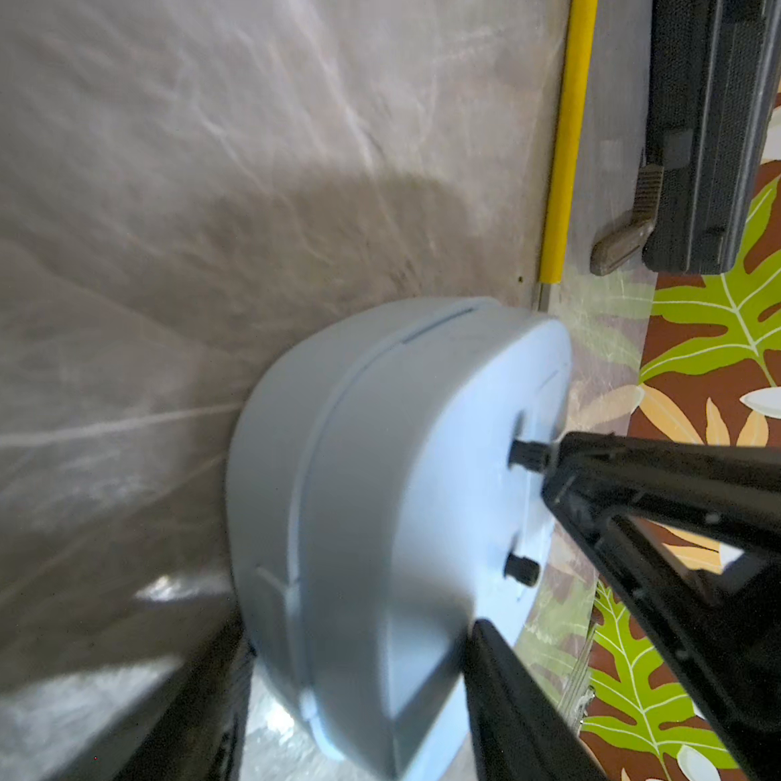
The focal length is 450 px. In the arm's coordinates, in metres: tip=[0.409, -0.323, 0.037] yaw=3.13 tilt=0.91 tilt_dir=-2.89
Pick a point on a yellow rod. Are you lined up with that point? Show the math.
Yellow rod: at (548, 277)
Spot straight below the gripper: (356, 650)
Error right in the image ≈ 0.151 m
Error up in the image ≈ 0.069 m
Image right, in the arm's axes = (cos(yaw), sin(yaw)) = (cos(3.13), sin(3.13)) = (-1.000, 0.012)
Image up, in the arm's axes = (-sin(yaw), cos(yaw)) = (-0.012, -1.000)
Move = error right * image right + error up * image up = 0.151 * (-1.000, 0.012) + 0.069 * (-0.012, -1.000) = (-0.152, -0.067) m
Goal = tip + move = (0.409, -0.323) + (-0.152, -0.067) = (0.257, -0.390) m
Distance to move = sqrt((-0.152)^2 + (-0.067)^2) = 0.166 m
Lined up (within 0.02 m)? 0.166 >= 0.02, so no
